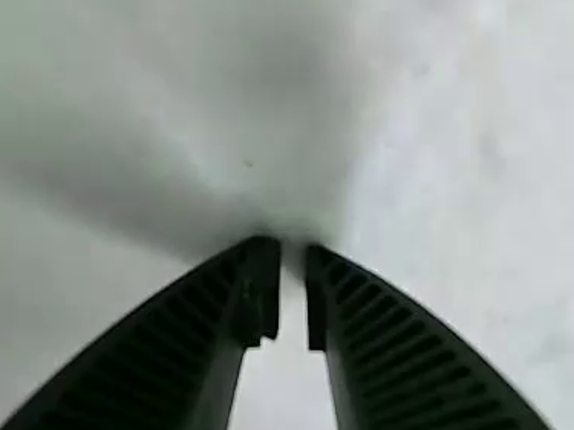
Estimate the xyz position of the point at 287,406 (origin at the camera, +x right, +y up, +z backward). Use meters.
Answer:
(0.000, -0.039, -0.146)

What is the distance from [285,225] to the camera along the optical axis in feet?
0.38

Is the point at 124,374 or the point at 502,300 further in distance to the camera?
the point at 502,300

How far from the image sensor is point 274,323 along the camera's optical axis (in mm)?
119

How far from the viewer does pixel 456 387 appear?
0.09m

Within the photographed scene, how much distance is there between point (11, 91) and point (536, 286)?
94 millimetres

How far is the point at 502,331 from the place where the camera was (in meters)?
0.13

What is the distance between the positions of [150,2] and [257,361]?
0.246 feet

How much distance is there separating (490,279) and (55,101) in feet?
0.26

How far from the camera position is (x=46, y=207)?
4.42 inches

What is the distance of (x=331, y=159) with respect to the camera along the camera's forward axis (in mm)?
107

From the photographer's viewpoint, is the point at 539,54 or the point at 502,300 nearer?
the point at 539,54

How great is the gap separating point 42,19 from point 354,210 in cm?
5.5

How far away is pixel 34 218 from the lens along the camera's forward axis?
0.373 feet

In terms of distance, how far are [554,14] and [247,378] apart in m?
0.09

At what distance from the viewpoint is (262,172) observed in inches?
4.28

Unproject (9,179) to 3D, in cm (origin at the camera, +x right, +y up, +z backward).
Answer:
(-4.3, 0.6, -10.9)

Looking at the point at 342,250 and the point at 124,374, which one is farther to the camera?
the point at 342,250

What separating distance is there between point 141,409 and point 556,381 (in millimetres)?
92

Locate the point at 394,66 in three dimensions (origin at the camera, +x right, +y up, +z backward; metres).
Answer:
(0.015, 0.021, -0.097)

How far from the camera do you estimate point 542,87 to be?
9.9cm
